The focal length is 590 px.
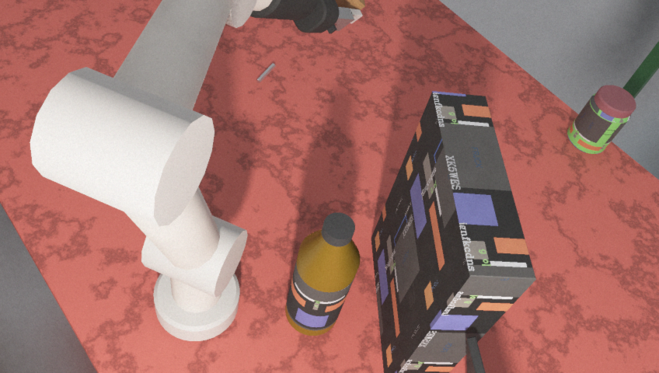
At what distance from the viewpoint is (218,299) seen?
2.116ft

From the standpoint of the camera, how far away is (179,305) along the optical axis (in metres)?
0.631

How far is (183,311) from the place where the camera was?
632mm

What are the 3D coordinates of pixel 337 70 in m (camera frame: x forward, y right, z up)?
(0.955, 0.013, 0.188)

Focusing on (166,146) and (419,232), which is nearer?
(166,146)

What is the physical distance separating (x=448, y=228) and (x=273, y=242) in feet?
0.996

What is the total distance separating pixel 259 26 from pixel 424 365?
0.634m

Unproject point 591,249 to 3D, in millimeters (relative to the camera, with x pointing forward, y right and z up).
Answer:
(820, 364, -88)

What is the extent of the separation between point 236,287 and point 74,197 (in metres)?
0.247

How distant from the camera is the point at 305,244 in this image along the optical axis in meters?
0.586

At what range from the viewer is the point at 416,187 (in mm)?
588

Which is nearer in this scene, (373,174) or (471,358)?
(471,358)

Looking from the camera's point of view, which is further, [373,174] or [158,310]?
[373,174]

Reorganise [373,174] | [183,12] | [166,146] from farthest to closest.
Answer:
[373,174] > [183,12] > [166,146]

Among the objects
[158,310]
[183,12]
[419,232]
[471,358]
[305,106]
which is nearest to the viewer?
[183,12]

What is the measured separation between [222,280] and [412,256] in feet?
0.614

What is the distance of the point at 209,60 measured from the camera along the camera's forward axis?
44.4 centimetres

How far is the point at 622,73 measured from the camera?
2.521m

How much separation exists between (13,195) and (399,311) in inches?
19.10

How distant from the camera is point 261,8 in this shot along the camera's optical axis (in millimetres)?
627

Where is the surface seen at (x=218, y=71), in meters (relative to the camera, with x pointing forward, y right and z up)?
(0.909, -0.170, 0.177)

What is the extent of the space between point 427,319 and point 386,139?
399 mm

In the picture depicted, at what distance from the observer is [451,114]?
54.5 centimetres
